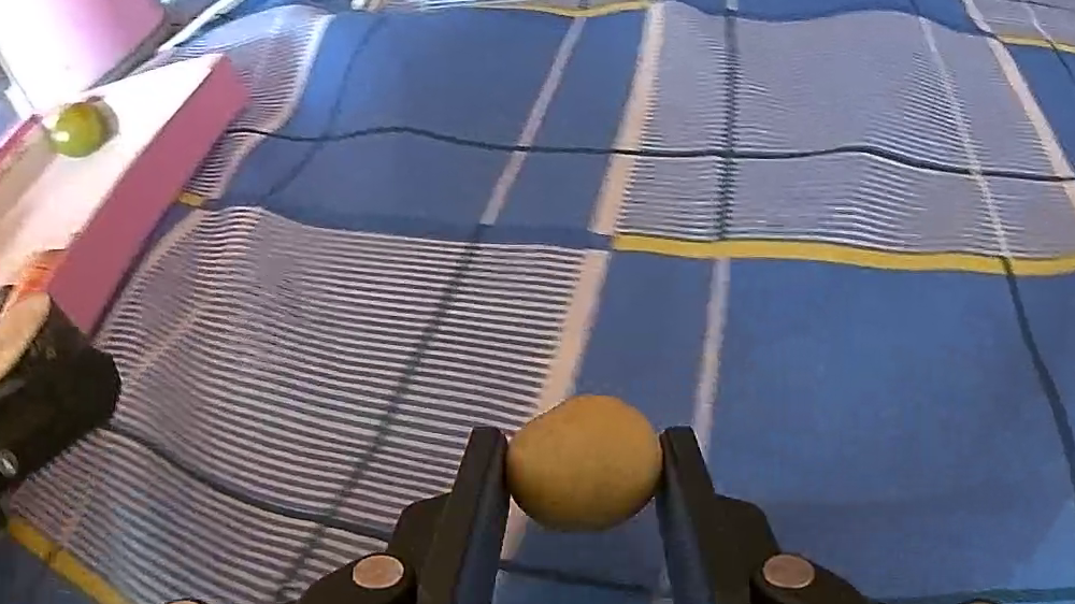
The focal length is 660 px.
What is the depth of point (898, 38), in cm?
25.9
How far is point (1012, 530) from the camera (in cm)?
11.8
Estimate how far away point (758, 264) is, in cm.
18.8
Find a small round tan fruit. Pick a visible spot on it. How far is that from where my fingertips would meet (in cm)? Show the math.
Where the fingertips would meet: pixel (586, 449), depth ≈ 12.9 cm
Small round tan fruit: pixel (585, 462), depth ≈ 10.3 cm
Ahead = object depth - fingertip depth = 10.3 - 12.9 = -2.6 cm
Right of the fingertips ≈ 0.0 cm
Down from the fingertips ≈ -0.5 cm
Distance = √(ahead² + right² + down²) = √((-2.6)² + 0.0² + (-0.5)²) = 2.6 cm
